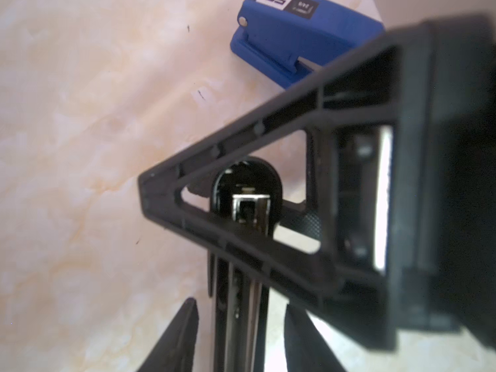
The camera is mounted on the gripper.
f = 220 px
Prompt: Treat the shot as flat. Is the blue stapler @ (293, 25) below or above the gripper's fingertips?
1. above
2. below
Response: 1. above

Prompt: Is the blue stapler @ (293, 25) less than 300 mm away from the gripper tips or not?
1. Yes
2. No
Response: 1. Yes

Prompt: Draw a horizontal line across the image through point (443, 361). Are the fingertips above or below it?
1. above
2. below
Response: 1. above

